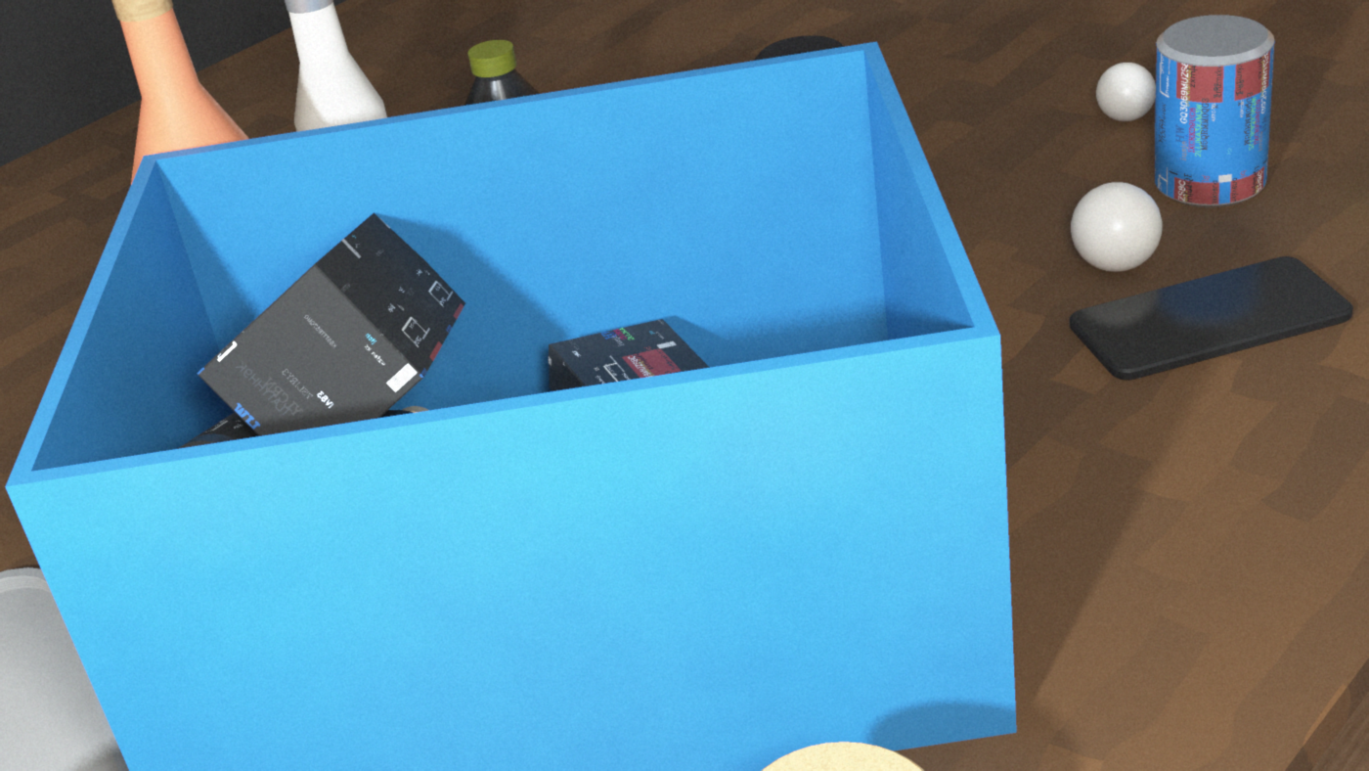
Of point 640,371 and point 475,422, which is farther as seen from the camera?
point 640,371

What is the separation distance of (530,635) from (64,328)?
0.64 meters

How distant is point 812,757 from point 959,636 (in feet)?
0.40

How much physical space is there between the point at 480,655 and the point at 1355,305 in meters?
0.60

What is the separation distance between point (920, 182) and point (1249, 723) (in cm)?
28.9

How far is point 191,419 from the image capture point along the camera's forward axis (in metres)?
0.94

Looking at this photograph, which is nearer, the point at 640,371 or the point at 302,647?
the point at 302,647

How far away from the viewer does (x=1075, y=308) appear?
110.9cm

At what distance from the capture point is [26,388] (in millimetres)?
1201

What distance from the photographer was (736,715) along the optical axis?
31.53 inches

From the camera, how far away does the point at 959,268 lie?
0.74 meters

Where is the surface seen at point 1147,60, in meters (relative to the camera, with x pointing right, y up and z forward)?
(0.364, 0.256, 1.389)

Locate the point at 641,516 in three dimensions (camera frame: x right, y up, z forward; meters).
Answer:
(-0.018, -0.054, 0.734)

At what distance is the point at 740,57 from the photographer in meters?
1.50

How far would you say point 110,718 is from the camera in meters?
0.78

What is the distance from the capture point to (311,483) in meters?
0.71

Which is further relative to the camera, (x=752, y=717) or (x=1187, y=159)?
(x=1187, y=159)
